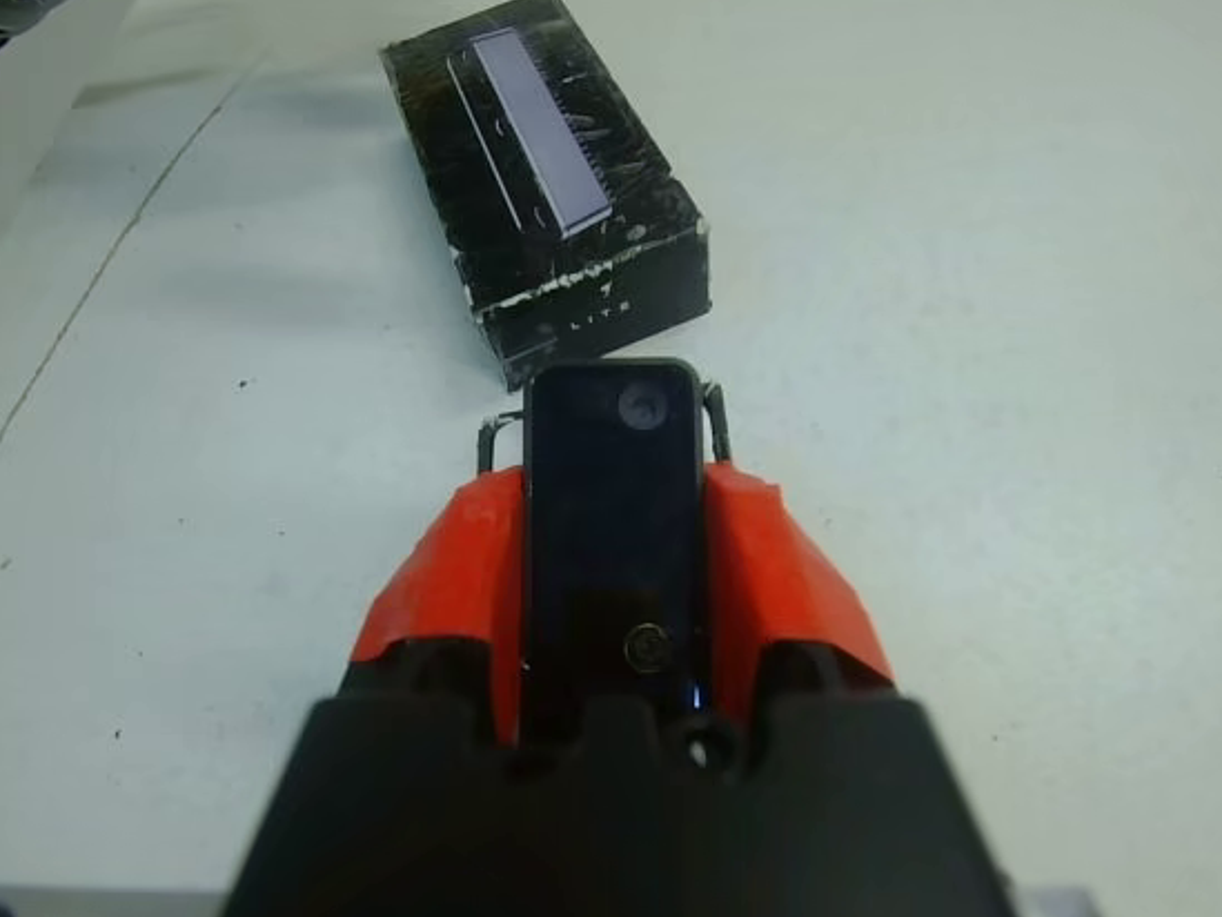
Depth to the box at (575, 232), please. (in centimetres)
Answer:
About 14.0 cm
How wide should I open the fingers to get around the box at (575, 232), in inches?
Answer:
About 2.0 in
